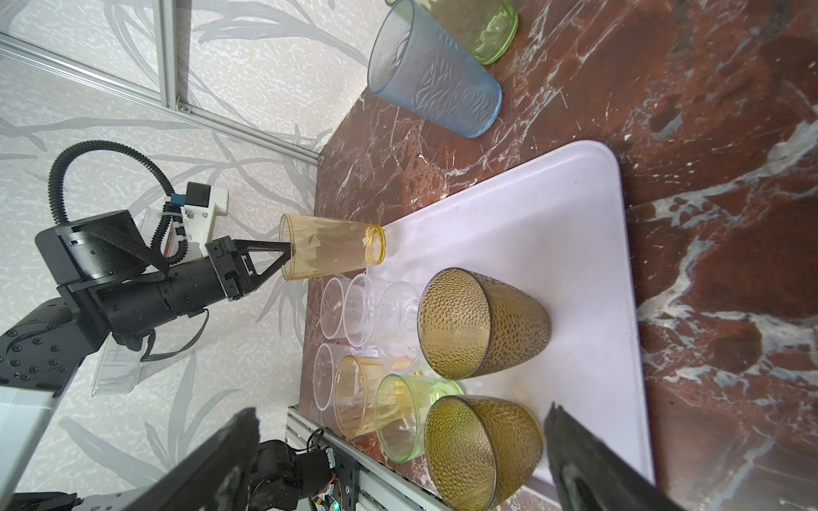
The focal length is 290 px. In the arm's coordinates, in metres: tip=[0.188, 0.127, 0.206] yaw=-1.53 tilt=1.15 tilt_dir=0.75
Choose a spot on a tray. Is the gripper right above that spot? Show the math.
Tray: at (532, 228)
Spot straight below the gripper: (626, 382)
Gap right in the picture ≈ -0.051 m
Gap up in the picture ≈ 0.127 m
Picture right, in the arm's axes = (cos(yaw), sin(yaw)) = (cos(-1.53), sin(-1.53)) = (0.041, -0.999)
Picture up, in the arm's axes = (-sin(yaw), cos(yaw)) = (0.999, 0.041)
Move = gap right × picture right + gap up × picture up = -0.051 × (0.041, -0.999) + 0.127 × (0.999, 0.041) = (0.125, 0.056) m
Target = tip + move = (0.188, 0.127) + (0.125, 0.056) = (0.313, 0.183) m
Length of the move = √(0.125² + 0.056²) = 0.137 m
Lined up (within 0.02 m)? 0.137 ≥ 0.02, so no
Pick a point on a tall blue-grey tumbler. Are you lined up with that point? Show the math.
Tall blue-grey tumbler: at (424, 73)
Spot straight below the gripper: (626, 382)
Gap right in the picture ≈ -0.073 m
Gap up in the picture ≈ 0.257 m
Picture right, in the arm's axes = (cos(yaw), sin(yaw)) = (cos(-1.53), sin(-1.53)) = (0.041, -0.999)
Picture up, in the arm's axes = (-sin(yaw), cos(yaw)) = (0.999, 0.041)
Move = gap right × picture right + gap up × picture up = -0.073 × (0.041, -0.999) + 0.257 × (0.999, 0.041) = (0.254, 0.083) m
Target = tip + move = (0.188, 0.127) + (0.254, 0.083) = (0.442, 0.210) m
Length of the move = √(0.254² + 0.083²) = 0.267 m
Lined up (within 0.02 m)? 0.267 ≥ 0.02, so no
